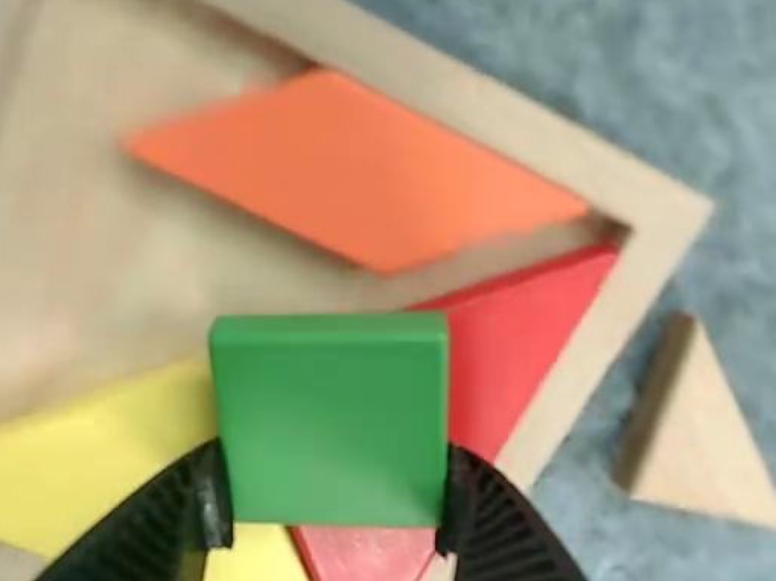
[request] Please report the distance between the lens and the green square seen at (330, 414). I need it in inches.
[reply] 4.1 in
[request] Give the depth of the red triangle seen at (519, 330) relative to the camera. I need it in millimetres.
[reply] 115 mm
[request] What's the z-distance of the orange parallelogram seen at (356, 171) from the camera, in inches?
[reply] 4.2 in
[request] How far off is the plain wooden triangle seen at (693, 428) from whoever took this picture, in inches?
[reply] 4.8 in
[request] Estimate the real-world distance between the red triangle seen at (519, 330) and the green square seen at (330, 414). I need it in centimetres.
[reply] 3.6 cm
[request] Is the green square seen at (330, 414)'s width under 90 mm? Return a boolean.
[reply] true
